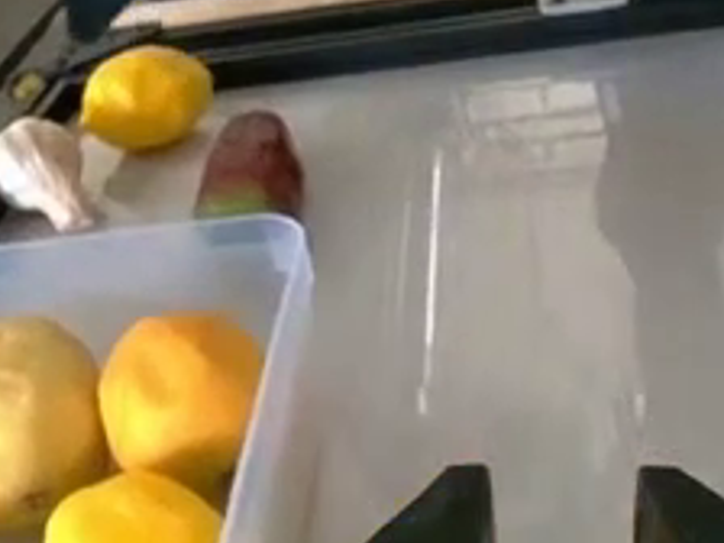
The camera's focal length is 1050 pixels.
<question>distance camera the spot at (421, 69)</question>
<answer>~0.599 m</answer>
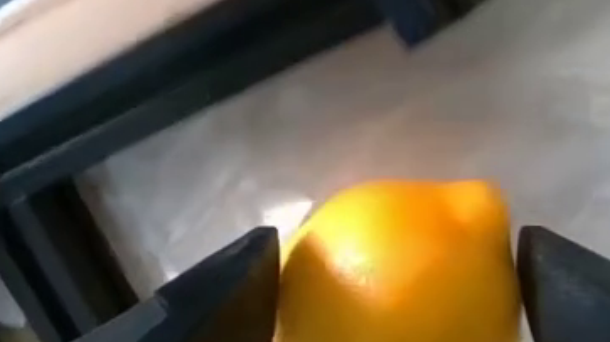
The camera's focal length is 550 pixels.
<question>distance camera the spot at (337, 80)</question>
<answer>~0.126 m</answer>
